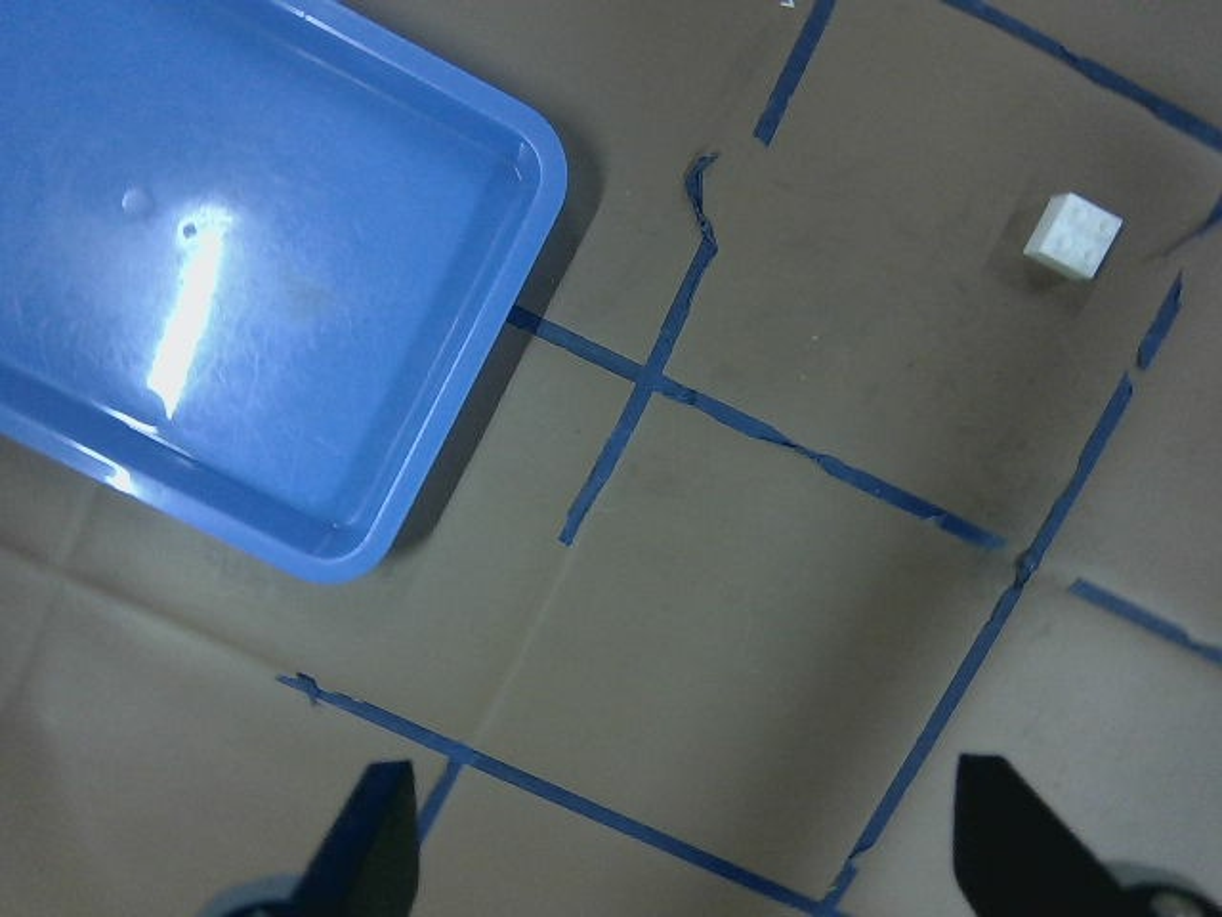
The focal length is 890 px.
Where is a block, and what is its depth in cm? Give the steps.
Location: (1075, 234)
Opposite edges: (1041, 220), (1104, 253)
Apparent span = sqrt((1104 - 1041)^2 + (253 - 220)^2) = 71 px
Real span: about 3.5 cm
Distance from the camera = focal length * real span / apparent span = 890 * 3.5 / 71 = 43.9 cm
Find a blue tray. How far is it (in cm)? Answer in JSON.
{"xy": [277, 220], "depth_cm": 46.1}
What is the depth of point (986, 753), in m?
0.52
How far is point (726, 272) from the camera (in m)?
0.47
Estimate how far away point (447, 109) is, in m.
0.44
